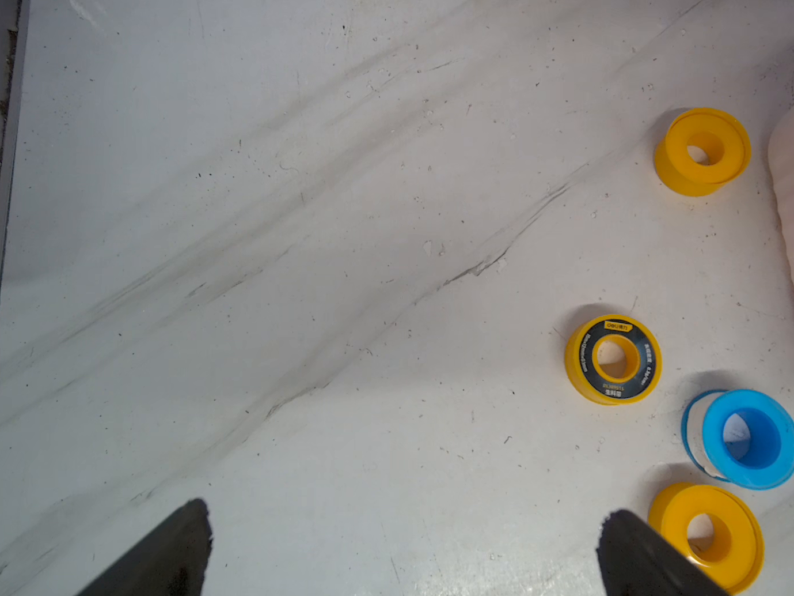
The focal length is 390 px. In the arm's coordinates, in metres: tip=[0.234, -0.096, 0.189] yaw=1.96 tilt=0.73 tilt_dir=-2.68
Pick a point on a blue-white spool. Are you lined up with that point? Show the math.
Blue-white spool: pixel (739, 430)
Going straight down, the gripper lands at: (436, 462)
Offset right in the picture ≈ 0.196 m
Offset up in the picture ≈ 0.018 m
Picture right, in the arm's axes = (cos(yaw), sin(yaw)) = (cos(1.96), sin(1.96)) = (-0.379, 0.925)
Picture up, in the arm's axes = (-sin(yaw), cos(yaw)) = (-0.925, -0.379)
Move = offset right · picture right + offset up · picture up = 0.196 · (-0.379, 0.925) + 0.018 · (-0.925, -0.379) = (-0.091, 0.174) m
Target = tip + move = (0.234, -0.096) + (-0.091, 0.174) = (0.143, 0.078) m
Length of the move = √((-0.091)² + 0.174²) = 0.196 m
Lined up (within 0.02 m)? 0.196 ≥ 0.02, so no
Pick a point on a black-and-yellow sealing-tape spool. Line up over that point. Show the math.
Black-and-yellow sealing-tape spool: pixel (608, 390)
Going straight down, the gripper lands at: (436, 462)
Offset right in the picture ≈ 0.110 m
Offset up in the picture ≈ 0.042 m
Picture right, in the arm's axes = (cos(yaw), sin(yaw)) = (cos(1.96), sin(1.96)) = (-0.379, 0.925)
Picture up, in the arm's axes = (-sin(yaw), cos(yaw)) = (-0.925, -0.379)
Move = offset right · picture right + offset up · picture up = 0.110 · (-0.379, 0.925) + 0.042 · (-0.925, -0.379) = (-0.081, 0.086) m
Target = tip + move = (0.234, -0.096) + (-0.081, 0.086) = (0.153, -0.010) m
Length of the move = √((-0.081)² + 0.086²) = 0.118 m
Lined up before moving (within 0.02 m)? 0.118 ≥ 0.02, so no
